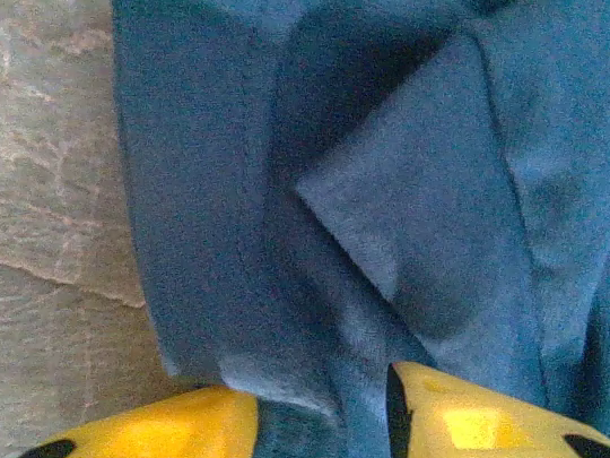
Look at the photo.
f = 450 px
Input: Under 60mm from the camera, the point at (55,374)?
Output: no
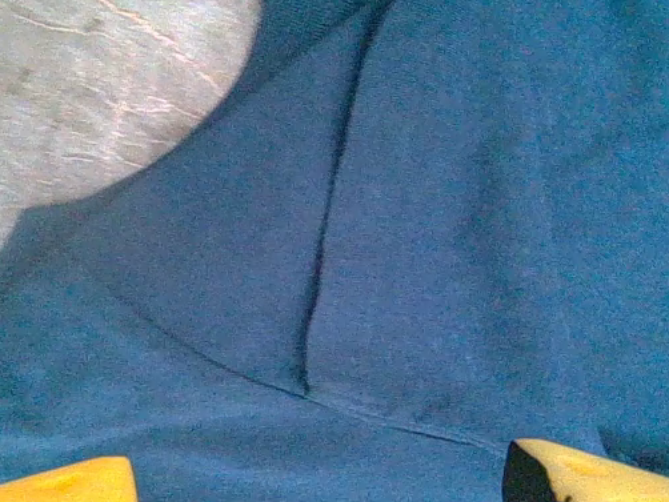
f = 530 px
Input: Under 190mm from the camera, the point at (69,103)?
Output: yes
